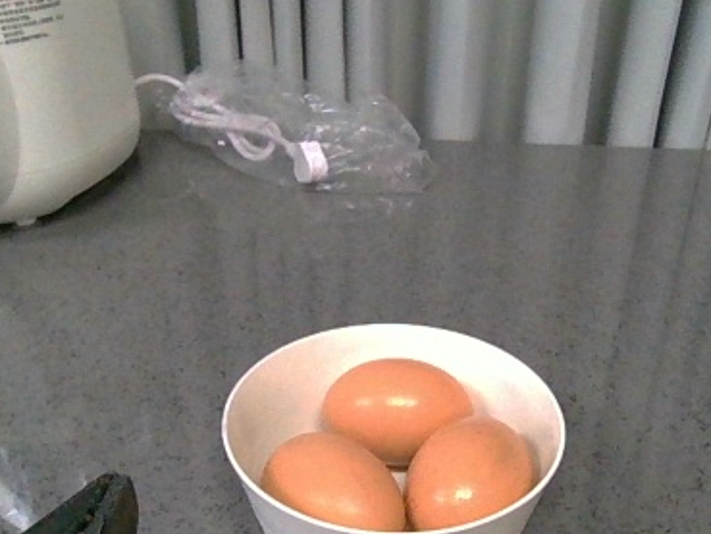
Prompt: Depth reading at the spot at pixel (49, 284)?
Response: 45.8 cm

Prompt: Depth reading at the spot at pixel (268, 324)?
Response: 41.7 cm

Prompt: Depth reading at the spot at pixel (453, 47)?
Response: 70.1 cm

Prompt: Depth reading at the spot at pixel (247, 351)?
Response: 39.2 cm

